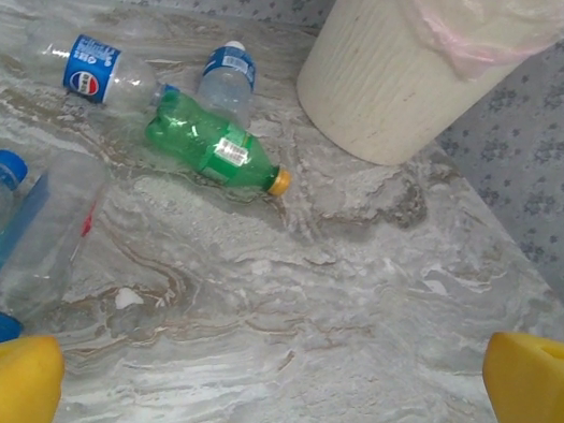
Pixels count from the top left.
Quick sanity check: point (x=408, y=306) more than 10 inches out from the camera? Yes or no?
yes

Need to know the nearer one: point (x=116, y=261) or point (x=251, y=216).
Point (x=116, y=261), by the look of it.

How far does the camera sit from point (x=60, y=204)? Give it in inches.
It's about 12.0 inches away.

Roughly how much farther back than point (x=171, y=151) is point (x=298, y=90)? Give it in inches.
About 8.2 inches.

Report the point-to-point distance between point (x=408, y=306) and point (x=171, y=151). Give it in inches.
Close to 12.2 inches.

